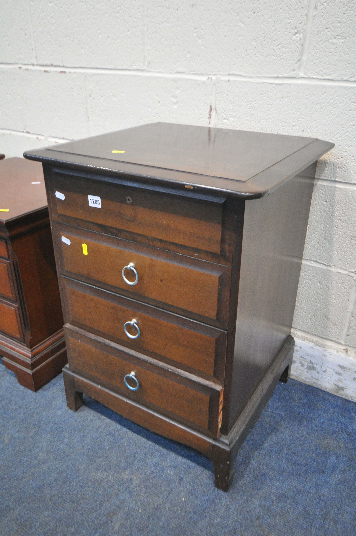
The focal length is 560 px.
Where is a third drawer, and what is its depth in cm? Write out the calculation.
Pixel: (150, 326)
Edge pixels: (64, 295), (224, 359)
Span in pixels = √((224 - 64)² + (359 - 295)²) = 172 px
Actual span ≈ 40.1 cm
Depth = focal length · actual span / span in pixels = 560 · 40.1 / 172 = 130.6 cm
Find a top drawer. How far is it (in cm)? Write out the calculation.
Pixel: (147, 215)
Edge pixels: (52, 193), (232, 235)
Span in pixels = √((232 - 52)² + (235 - 193)²) = 185 px
Actual span ≈ 38.7 cm
Depth = focal length · actual span / span in pixels = 560 · 38.7 / 185 = 117.1 cm
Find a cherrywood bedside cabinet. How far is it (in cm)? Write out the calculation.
Pixel: (179, 273)
Edge pixels: (177, 126), (220, 488)
Span in pixels = √((220 - 177)² + (488 - 126)²) = 365 px
Actual span ≈ 82.6 cm
Depth = focal length · actual span / span in pixels = 560 · 82.6 / 365 = 126.7 cm
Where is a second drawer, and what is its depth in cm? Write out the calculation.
Pixel: (151, 273)
Edge pixels: (58, 244), (227, 302)
Span in pixels = √((227 - 58)² + (302 - 244)²) = 179 px
Actual span ≈ 39.0 cm
Depth = focal length · actual span / span in pixels = 560 · 39.0 / 179 = 122.0 cm
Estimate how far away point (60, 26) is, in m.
1.76
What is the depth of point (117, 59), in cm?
168.8
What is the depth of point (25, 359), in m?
1.60
